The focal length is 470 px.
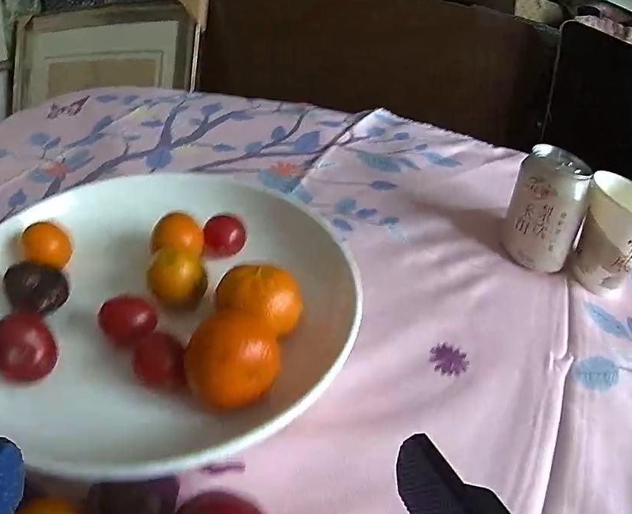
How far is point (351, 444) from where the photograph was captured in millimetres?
218

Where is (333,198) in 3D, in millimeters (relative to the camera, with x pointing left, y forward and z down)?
(-16, 408, -51)

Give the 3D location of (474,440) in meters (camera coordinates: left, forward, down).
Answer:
(-0.088, 0.226, 0.093)

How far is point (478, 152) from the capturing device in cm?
52.9

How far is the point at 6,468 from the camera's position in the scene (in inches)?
3.12

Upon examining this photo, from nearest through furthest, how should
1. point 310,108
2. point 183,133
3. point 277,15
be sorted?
point 183,133 < point 310,108 < point 277,15

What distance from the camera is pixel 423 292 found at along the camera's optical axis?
321 millimetres

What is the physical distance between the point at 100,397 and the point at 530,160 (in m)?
0.345

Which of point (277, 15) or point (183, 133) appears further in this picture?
point (277, 15)

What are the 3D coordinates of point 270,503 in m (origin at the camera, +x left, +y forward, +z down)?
(0.017, 0.187, 0.109)

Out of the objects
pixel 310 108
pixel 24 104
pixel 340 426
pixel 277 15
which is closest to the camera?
pixel 340 426

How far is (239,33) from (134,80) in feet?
1.023

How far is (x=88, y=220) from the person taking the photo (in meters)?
0.320

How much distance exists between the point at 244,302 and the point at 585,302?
0.275 m

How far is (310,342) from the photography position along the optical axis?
0.795 ft

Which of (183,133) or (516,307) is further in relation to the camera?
(183,133)

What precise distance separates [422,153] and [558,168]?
0.644 feet

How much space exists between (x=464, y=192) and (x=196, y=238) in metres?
0.280

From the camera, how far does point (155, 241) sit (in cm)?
28.1

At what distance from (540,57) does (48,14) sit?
1.361 meters

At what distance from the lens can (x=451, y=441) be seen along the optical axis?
8.85 inches

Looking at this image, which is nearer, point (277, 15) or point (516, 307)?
point (516, 307)

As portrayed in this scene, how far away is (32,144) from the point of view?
0.468 m
